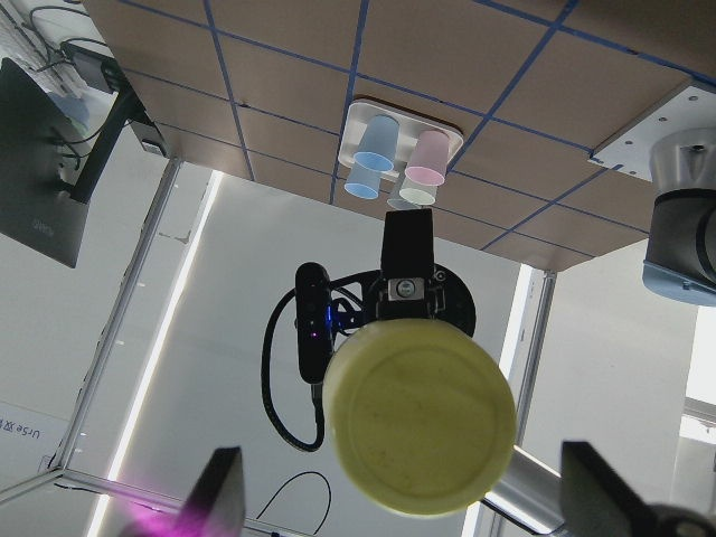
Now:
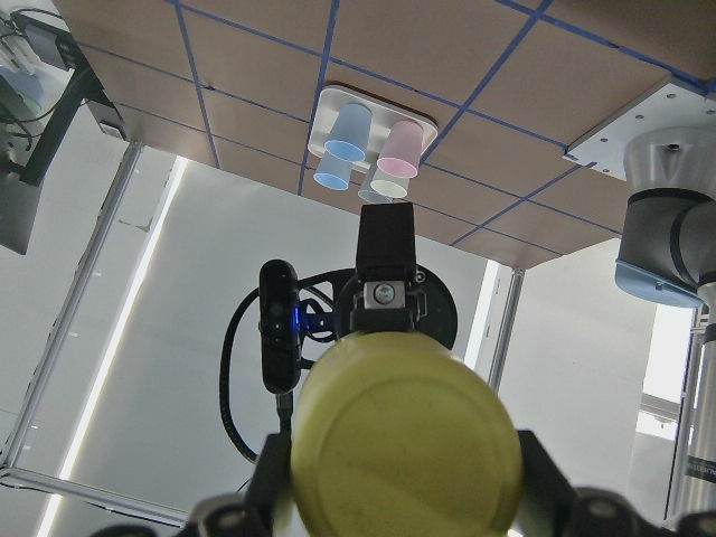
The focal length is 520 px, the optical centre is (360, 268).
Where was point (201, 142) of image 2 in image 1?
[237, 157]
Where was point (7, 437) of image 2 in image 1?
[60, 441]
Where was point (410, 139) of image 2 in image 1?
[436, 148]
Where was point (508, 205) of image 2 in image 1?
[536, 209]
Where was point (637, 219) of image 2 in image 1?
[663, 220]
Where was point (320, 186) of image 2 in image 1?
[350, 195]
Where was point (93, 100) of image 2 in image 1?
[136, 120]
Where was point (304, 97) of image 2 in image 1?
[334, 111]
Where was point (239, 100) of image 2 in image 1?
[272, 116]
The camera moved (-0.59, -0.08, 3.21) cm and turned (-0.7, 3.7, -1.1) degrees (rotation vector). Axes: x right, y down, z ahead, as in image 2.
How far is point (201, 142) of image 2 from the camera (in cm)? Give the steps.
Match in image 1: (237, 157)
Lens distortion: small
With the camera's turn undone = (237, 157) rotated by (0.7, -3.7, 1.1) degrees = (203, 146)
Disparity in y = 146 − 142 = 4 px, too small to triangulate
Depth ≈ 133.0 cm
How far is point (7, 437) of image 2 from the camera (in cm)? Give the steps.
Match in image 1: (60, 441)
Lens distortion: small
With the camera's turn undone = (60, 441) rotated by (0.7, -3.7, 1.1) degrees = (11, 435)
Disparity in x = 11 − 7 = 4 px, too small to triangulate
Depth ≈ 128.7 cm
